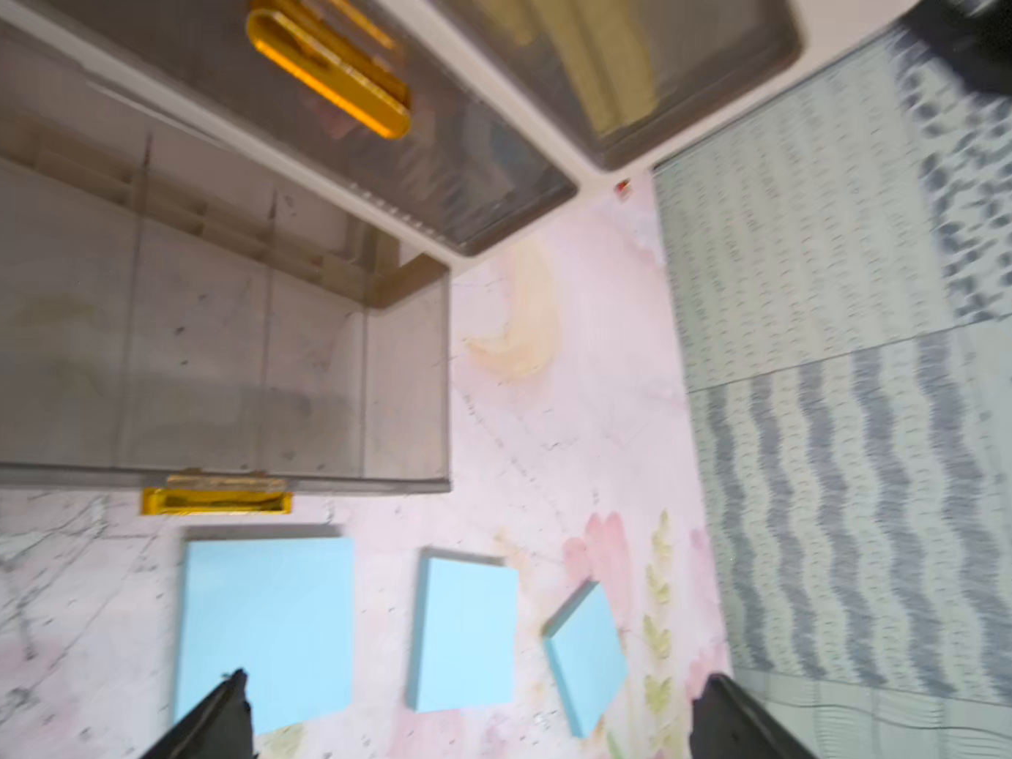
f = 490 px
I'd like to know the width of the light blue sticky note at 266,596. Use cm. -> 7.6 cm
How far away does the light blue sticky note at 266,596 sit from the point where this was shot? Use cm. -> 22.4 cm
